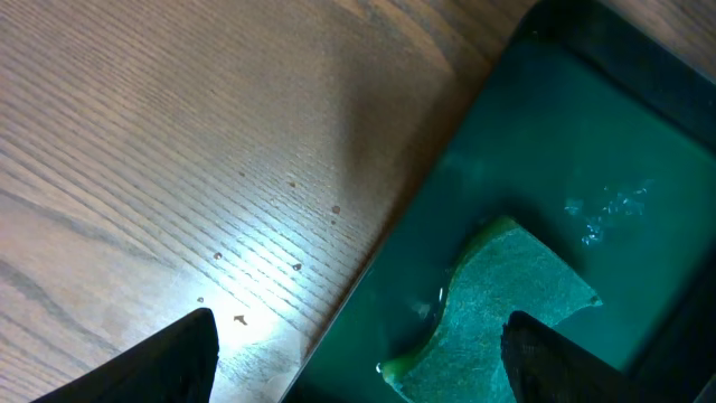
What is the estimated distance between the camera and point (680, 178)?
218 mm

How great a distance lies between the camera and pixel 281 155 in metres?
0.214

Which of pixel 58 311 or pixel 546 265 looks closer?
pixel 546 265

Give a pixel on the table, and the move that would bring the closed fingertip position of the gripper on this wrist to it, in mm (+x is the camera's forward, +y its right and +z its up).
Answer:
(168, 146), offset (117, -112, 67)

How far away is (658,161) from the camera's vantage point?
21.7cm

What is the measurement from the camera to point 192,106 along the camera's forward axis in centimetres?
21.0

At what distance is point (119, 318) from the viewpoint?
0.222 metres

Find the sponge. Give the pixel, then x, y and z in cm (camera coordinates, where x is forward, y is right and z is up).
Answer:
[509, 297], at (19.6, 8.1, -5.1)

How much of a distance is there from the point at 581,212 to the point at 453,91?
10.7cm

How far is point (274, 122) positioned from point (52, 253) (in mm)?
157

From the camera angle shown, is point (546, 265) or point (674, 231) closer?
point (546, 265)

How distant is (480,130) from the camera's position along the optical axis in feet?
0.700

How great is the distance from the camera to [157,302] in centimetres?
22.2

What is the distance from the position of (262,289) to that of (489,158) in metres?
0.158

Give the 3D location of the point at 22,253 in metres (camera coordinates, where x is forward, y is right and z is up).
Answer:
(0.217, -0.203, -0.031)

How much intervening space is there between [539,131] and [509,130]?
1.8 centimetres

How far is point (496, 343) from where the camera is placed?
197 mm

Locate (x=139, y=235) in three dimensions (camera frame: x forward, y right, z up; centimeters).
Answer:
(21.7, -13.3, -2.0)

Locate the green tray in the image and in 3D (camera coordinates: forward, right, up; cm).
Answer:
[582, 146], at (21.5, 13.2, 3.4)
